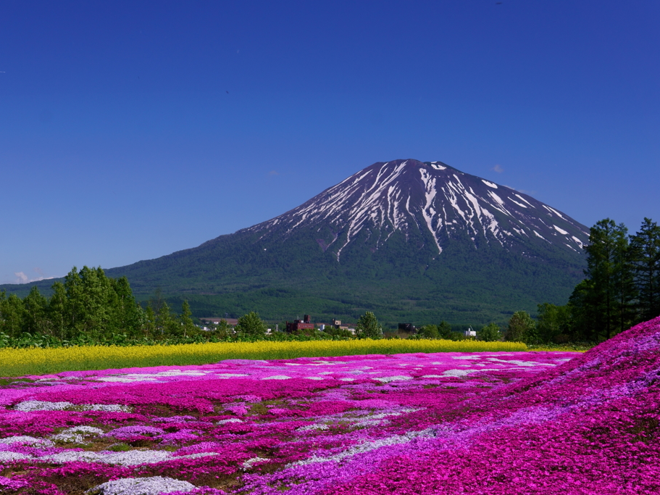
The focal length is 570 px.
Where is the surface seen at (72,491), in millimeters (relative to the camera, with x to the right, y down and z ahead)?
(-3700, 3503, 8167)

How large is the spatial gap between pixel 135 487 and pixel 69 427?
220 inches

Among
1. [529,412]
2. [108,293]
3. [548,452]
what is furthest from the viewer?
[108,293]

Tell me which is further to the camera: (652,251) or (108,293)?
(108,293)

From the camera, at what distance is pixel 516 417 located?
10.2 metres

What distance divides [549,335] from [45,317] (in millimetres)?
68024

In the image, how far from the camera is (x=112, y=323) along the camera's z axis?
2878 inches

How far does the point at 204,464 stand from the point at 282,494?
7.64ft

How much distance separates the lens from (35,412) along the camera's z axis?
13445 mm

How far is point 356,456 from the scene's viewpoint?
921cm

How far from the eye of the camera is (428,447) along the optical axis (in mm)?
9169

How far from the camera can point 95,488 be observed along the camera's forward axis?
26.8 feet

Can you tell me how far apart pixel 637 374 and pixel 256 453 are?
23.9ft

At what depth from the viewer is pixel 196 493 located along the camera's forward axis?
7.88 m

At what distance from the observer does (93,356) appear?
29.0 metres

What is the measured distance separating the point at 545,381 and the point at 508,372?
42.9 feet

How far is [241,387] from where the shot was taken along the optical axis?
1924cm

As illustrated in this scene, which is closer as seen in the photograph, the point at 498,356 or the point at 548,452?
the point at 548,452

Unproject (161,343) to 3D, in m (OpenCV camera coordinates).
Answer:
(-12.51, 7.12, 42.27)

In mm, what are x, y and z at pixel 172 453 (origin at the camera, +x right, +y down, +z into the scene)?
(-2895, 3789, 10459)

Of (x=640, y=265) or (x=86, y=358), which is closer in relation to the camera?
(x=86, y=358)

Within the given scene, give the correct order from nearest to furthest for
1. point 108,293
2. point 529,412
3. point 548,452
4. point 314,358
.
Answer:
point 548,452 → point 529,412 → point 314,358 → point 108,293

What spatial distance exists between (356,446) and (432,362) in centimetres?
2222
